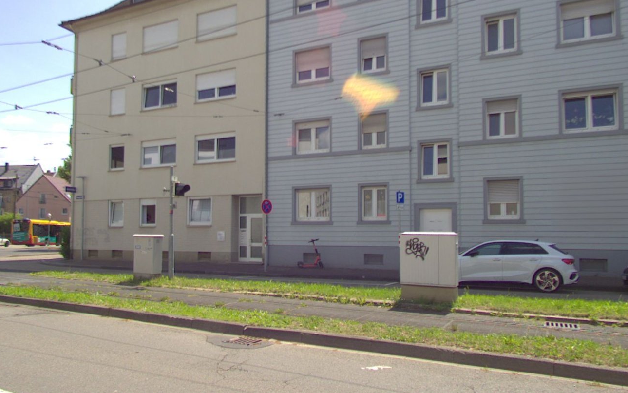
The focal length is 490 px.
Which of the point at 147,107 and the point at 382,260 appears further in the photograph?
the point at 147,107

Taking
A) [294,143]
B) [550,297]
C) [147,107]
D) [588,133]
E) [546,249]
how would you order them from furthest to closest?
[147,107]
[294,143]
[588,133]
[546,249]
[550,297]

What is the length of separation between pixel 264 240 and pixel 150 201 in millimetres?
8776

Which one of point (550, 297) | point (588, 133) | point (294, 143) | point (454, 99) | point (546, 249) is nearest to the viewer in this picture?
point (550, 297)

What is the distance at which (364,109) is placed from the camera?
2084 cm

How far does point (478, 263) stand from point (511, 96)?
750 centimetres

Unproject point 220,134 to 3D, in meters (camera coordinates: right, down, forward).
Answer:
(-4.54, -2.91, 23.35)

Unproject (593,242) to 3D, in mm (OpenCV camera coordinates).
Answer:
(9388, 1537, 17542)

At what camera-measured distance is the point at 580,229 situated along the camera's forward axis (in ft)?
58.1

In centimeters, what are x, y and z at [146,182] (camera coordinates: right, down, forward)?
(-878, -70, 2468)

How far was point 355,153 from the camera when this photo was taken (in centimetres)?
2067

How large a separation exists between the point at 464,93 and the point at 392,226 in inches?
221

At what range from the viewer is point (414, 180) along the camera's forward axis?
19.9 meters

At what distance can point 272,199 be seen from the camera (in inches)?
780

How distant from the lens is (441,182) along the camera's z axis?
19.5 m

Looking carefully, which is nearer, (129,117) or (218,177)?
(218,177)

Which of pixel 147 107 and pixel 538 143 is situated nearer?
pixel 538 143

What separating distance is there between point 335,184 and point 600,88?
11.4 m

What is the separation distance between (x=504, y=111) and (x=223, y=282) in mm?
12851

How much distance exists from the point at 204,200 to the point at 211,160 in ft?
6.74

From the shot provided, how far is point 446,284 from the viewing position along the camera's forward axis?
10.4m

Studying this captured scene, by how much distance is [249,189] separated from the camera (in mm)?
23244

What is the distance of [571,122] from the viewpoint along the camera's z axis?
17.9 meters
